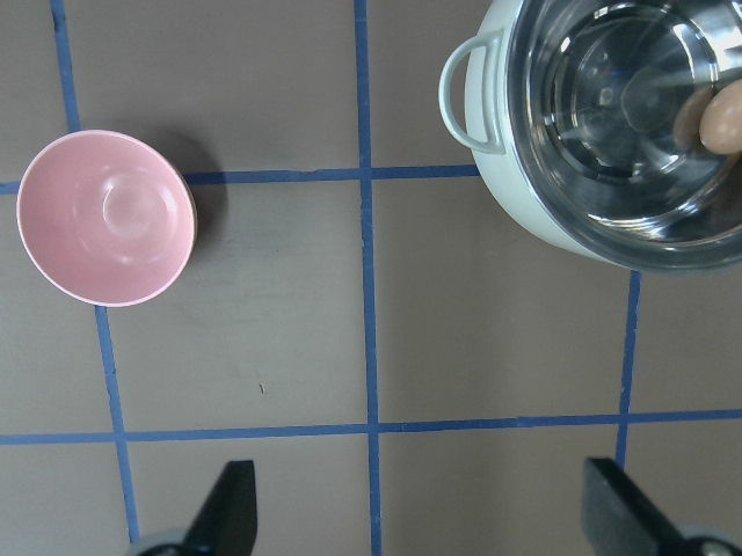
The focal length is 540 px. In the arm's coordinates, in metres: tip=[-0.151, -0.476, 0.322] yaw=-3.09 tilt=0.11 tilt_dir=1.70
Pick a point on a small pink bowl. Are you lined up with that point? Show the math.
Small pink bowl: at (107, 213)
Going straight down, the gripper lands at: (385, 268)
Error right in the image ≈ -0.235 m
Error up in the image ≈ 0.051 m
Image right, in the arm's axes = (cos(yaw), sin(yaw)) = (cos(-3.09), sin(-3.09)) = (-0.999, -0.052)
Image up, in the arm's axes = (-sin(yaw), cos(yaw)) = (0.052, -0.999)
Move = error right × image right + error up × image up = -0.235 × (-0.999, -0.052) + 0.051 × (0.052, -0.999) = (0.237, -0.039) m
New position = tip + move = (-0.151, -0.476) + (0.237, -0.039) = (0.086, -0.515) m
Length of the move = √(0.237² + (-0.039)²) = 0.240 m
Lined up (within 0.02 m)? 0.240 ≥ 0.02, so no
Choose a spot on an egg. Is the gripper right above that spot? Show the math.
Egg: at (722, 115)
Going straight down, the gripper lands at: (385, 268)
Error right in the image ≈ 0.240 m
Error up in the image ≈ 0.123 m
Image right, in the arm's axes = (cos(yaw), sin(yaw)) = (cos(-3.09), sin(-3.09)) = (-0.999, -0.052)
Image up, in the arm's axes = (-sin(yaw), cos(yaw)) = (0.052, -0.999)
Move = error right × image right + error up × image up = 0.240 × (-0.999, -0.052) + 0.123 × (0.052, -0.999) = (-0.233, -0.135) m
New position = tip + move = (-0.151, -0.476) + (-0.233, -0.135) = (-0.384, -0.611) m
Length of the move = √((-0.233)² + (-0.135)²) = 0.269 m
Lined up (within 0.02 m)? 0.269 ≥ 0.02, so no
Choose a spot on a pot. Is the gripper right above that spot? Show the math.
Pot: at (588, 95)
Going straight down, the gripper lands at: (385, 268)
Error right in the image ≈ 0.152 m
Error up in the image ≈ 0.139 m
Image right, in the arm's axes = (cos(yaw), sin(yaw)) = (cos(-3.09), sin(-3.09)) = (-0.999, -0.052)
Image up, in the arm's axes = (-sin(yaw), cos(yaw)) = (0.052, -0.999)
Move = error right × image right + error up × image up = 0.152 × (-0.999, -0.052) + 0.139 × (0.052, -0.999) = (-0.145, -0.147) m
New position = tip + move = (-0.151, -0.476) + (-0.145, -0.147) = (-0.296, -0.623) m
Length of the move = √((-0.145)² + (-0.147)²) = 0.206 m
Lined up (within 0.02 m)? 0.206 ≥ 0.02, so no
